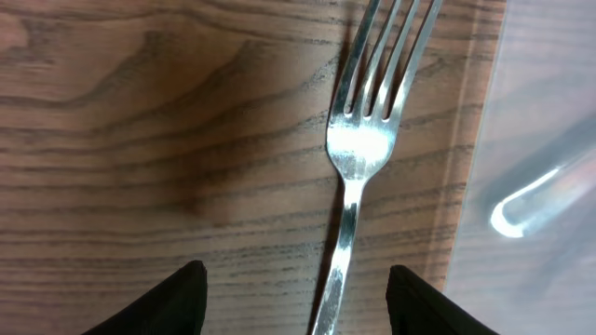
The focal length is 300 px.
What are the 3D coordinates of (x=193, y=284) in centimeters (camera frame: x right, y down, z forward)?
(-2.9, 3.2, 8.4)

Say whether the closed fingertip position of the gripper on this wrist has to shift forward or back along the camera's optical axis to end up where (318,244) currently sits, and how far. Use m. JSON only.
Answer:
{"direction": "forward", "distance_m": 0.023}

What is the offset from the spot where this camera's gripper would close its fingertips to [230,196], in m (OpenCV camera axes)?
(-0.024, -0.023, 0.015)

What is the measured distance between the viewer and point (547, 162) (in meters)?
0.116

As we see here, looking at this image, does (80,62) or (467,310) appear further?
(467,310)

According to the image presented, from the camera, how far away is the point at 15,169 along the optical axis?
0.102 m

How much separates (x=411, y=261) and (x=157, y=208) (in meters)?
0.101

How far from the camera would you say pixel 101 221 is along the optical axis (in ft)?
0.358

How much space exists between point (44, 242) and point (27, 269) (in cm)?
1.4

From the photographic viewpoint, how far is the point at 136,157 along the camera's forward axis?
0.341 feet

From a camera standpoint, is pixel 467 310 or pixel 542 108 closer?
pixel 542 108

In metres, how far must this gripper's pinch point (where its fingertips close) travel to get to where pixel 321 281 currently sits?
0.031

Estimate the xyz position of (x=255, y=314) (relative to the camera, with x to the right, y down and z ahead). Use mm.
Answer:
(-18, 60, 124)

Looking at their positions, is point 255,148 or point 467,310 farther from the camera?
point 467,310

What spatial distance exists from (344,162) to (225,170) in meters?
0.042

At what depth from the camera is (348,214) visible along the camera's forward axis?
0.378 feet

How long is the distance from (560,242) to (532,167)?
3.9 centimetres

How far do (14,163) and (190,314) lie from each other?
0.266 ft

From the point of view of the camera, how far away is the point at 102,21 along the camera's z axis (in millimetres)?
92

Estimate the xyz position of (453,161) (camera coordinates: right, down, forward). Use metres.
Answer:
(0.058, -0.003, 0.113)

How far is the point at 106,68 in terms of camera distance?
9.6 cm

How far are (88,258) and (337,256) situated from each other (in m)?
0.095

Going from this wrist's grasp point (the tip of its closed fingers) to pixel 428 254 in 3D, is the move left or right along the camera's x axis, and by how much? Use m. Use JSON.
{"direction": "right", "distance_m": 0.054}

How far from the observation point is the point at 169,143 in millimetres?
104

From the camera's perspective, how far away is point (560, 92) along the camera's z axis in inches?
4.27
